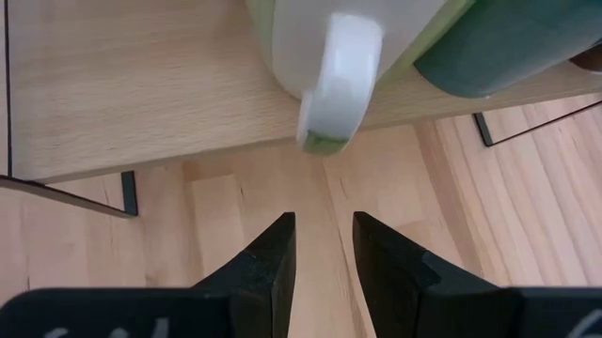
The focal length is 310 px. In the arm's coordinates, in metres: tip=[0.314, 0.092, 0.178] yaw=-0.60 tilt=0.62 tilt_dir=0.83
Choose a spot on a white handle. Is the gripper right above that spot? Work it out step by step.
White handle: pixel (333, 104)
Spot straight below the gripper: (288, 241)
Offset right in the picture ≈ -0.005 m (measured parallel to the ground, though from here the point appears right of the landing spot)
Offset up in the picture ≈ 0.029 m
Picture right, in the arm's axes = (cos(yaw), sin(yaw)) = (cos(-0.60), sin(-0.60)) = (0.825, -0.565)
Picture up, in the arm's axes = (-sin(yaw), cos(yaw)) = (0.565, 0.825)
Move = offset right × picture right + offset up × picture up = -0.005 × (0.825, -0.565) + 0.029 × (0.565, 0.825) = (0.012, 0.027) m
Goal = tip + move = (0.314, 0.092) + (0.012, 0.027) = (0.326, 0.119) m
Length of the move = √(0.012² + 0.027²) = 0.030 m
Lined up (within 0.02 m)? 0.030 ≥ 0.02, so no
